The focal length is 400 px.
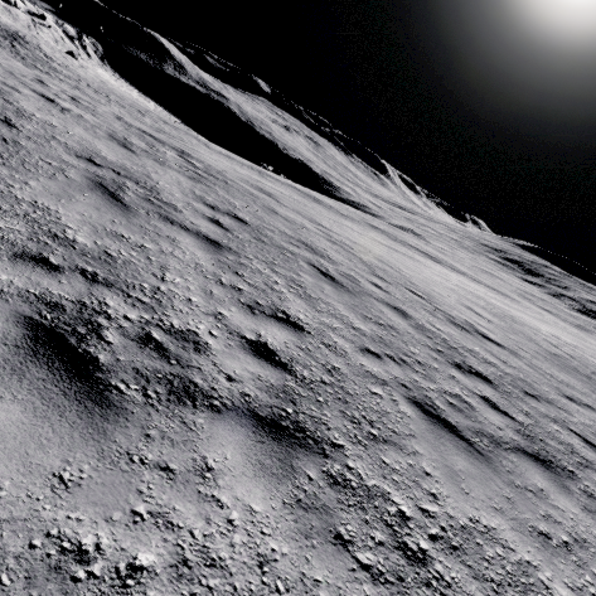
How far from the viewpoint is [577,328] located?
6208 cm

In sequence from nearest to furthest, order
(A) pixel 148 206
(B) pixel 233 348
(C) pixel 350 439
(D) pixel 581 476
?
(C) pixel 350 439
(B) pixel 233 348
(D) pixel 581 476
(A) pixel 148 206

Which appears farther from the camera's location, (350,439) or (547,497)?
(547,497)

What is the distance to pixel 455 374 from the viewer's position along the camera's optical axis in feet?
21.9

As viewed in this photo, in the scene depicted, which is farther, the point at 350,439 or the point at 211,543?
the point at 350,439

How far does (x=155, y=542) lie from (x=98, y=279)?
2.81m

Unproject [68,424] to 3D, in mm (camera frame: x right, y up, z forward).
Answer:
(-1419, -788, 2509)

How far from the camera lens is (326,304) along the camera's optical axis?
6.75 meters

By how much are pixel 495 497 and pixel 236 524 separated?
295cm

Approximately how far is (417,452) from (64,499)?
10.4ft

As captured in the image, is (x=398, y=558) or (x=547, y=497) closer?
(x=398, y=558)

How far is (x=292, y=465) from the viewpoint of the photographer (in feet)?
10.1

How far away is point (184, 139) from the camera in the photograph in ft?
148

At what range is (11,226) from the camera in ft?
14.0

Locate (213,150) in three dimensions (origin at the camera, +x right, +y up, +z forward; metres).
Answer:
(-9.73, 16.97, 48.48)

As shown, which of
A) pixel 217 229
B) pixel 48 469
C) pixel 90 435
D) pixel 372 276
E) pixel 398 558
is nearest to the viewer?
pixel 48 469

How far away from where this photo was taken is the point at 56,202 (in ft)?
17.2

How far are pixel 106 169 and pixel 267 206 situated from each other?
5.44 metres

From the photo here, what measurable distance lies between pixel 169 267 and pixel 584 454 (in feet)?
22.8

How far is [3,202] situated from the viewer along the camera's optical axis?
15.1 ft

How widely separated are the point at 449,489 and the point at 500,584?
87 centimetres

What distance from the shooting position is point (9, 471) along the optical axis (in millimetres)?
2099

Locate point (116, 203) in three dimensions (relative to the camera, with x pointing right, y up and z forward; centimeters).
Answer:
(-268, 138, 618)
